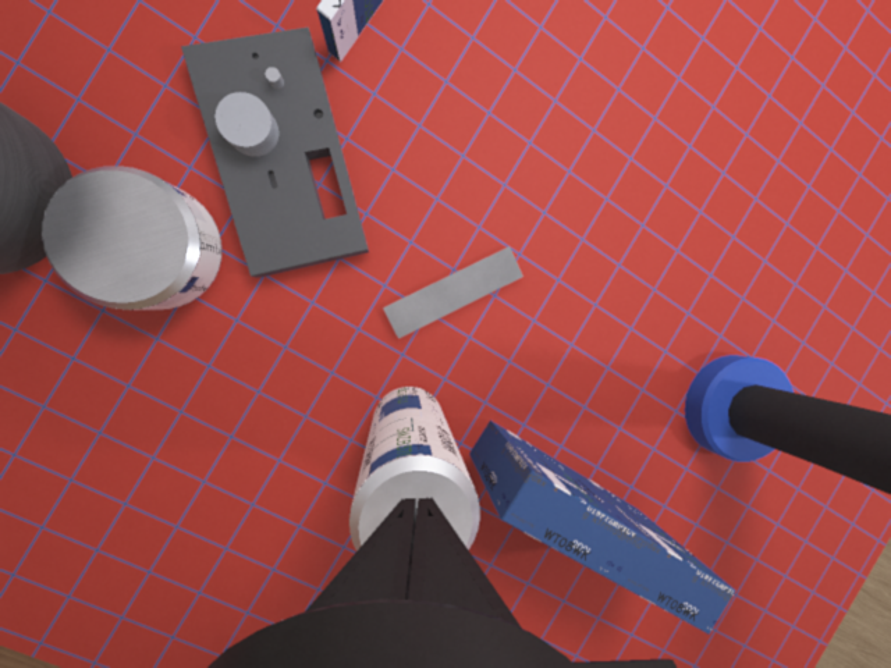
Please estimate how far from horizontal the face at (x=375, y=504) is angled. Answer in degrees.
1
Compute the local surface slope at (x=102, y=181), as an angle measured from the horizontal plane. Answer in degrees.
0
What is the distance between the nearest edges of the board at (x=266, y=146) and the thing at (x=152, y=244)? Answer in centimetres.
1.5
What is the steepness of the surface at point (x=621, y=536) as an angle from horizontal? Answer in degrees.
0
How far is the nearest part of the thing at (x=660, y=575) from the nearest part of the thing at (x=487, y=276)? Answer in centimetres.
9.2
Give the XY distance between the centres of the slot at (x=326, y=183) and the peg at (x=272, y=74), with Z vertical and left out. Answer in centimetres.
7.1
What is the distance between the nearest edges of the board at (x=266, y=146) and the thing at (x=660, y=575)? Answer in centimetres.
16.1
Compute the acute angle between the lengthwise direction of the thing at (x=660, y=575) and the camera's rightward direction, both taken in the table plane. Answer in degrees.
33
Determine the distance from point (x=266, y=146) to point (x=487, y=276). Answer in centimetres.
17.3
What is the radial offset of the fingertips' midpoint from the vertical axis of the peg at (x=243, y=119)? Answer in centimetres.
20.6
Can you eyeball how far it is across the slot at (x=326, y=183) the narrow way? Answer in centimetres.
1.7
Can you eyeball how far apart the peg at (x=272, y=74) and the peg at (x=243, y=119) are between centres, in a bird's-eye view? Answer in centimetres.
3.6
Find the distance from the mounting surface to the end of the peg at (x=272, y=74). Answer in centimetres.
0.8
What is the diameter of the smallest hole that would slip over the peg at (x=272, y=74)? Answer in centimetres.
0.9
